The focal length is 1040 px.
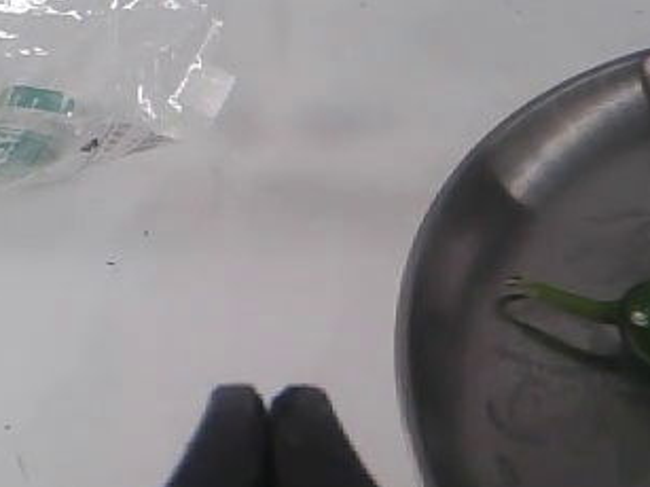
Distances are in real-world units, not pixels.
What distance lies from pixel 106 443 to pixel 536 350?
11.0 centimetres

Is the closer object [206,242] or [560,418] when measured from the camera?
[560,418]

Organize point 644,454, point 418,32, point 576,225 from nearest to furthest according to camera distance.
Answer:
point 644,454 → point 576,225 → point 418,32

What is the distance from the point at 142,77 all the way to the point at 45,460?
0.131 meters

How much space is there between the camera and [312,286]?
0.292 meters

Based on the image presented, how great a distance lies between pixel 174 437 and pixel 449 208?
0.332 feet

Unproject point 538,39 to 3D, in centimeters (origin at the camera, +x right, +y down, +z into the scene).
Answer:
(7.4, -7.2, 36.7)

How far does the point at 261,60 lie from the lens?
1.203ft

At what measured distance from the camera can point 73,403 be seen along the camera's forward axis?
0.882 feet

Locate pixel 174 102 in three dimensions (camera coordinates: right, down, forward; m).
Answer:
(-0.047, -0.044, 0.325)

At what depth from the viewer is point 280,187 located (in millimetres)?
320

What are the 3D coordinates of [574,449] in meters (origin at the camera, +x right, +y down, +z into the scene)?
(0.058, 0.048, 0.250)

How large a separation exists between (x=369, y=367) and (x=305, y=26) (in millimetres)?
157

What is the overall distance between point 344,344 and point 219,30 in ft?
0.504

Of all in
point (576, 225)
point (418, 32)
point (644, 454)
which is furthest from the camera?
point (418, 32)

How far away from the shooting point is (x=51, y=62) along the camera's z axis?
1.150 ft

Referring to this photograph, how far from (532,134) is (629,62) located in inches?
1.57

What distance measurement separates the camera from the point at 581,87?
12.56 inches

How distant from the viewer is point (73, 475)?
255 mm

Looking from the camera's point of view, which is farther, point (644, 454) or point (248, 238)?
point (248, 238)

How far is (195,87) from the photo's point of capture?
32.5 centimetres

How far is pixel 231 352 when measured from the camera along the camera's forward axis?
0.909 ft
